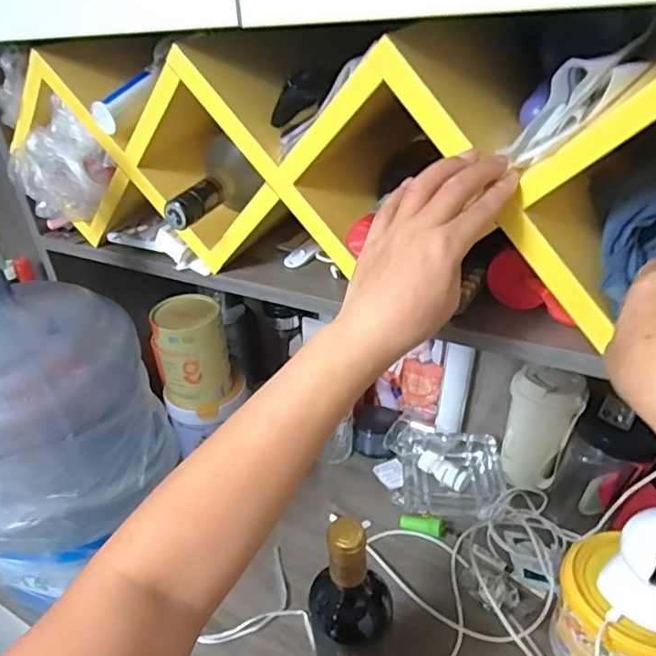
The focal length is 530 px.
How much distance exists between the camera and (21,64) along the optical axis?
57.3 centimetres

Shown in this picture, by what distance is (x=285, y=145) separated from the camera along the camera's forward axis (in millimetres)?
476

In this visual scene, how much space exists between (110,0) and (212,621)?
883 mm

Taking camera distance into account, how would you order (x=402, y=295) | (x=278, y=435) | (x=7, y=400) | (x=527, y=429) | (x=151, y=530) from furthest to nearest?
1. (x=527, y=429)
2. (x=7, y=400)
3. (x=402, y=295)
4. (x=278, y=435)
5. (x=151, y=530)

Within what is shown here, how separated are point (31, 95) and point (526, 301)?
541mm

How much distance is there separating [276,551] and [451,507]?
0.862ft

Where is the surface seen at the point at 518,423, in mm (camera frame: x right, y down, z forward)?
(258, 136, 752)

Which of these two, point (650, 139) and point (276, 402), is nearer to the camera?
point (276, 402)

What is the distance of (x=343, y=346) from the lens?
0.34 metres

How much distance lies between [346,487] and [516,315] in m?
0.43

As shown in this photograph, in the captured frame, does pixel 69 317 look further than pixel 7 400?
Yes

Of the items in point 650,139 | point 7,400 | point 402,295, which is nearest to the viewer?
point 402,295

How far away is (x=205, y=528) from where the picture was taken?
0.28 meters

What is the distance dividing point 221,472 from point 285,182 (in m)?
0.27

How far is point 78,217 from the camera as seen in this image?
635 mm

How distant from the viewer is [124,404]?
519 millimetres

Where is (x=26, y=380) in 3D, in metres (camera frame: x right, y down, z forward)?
(-0.260, 0.044, 0.426)

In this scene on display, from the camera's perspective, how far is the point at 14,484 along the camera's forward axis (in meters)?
0.45

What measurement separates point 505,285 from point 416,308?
16.0 centimetres

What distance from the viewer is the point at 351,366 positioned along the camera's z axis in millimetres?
334

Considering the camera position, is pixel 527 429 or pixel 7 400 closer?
pixel 7 400

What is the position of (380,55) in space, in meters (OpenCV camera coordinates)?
(0.032, -0.181, 0.390)

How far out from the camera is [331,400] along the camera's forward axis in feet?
1.07
